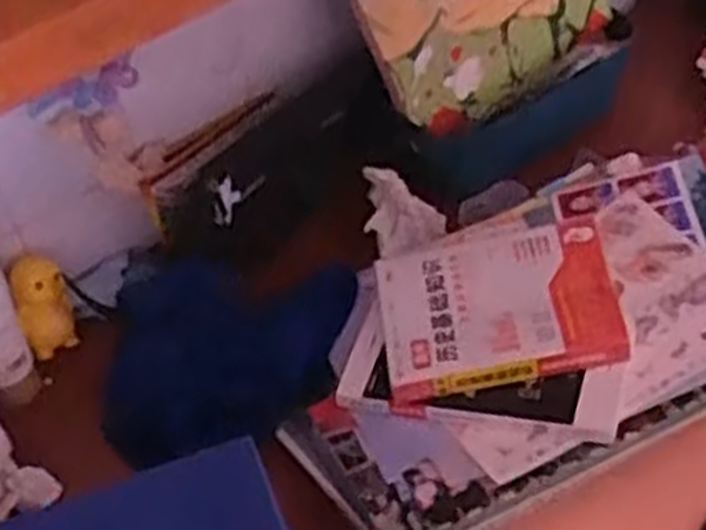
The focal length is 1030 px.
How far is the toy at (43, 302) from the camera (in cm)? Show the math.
Endpoints: (26, 254), (57, 355)
Actual size: about 7.4 cm
Size in pixels = sqrt((57 - 26)^2 + (355 - 254)^2) = 106 px
Distance = focal length * actual size / size in pixels = 1030 * 7.4 / 106 = 71.9 cm
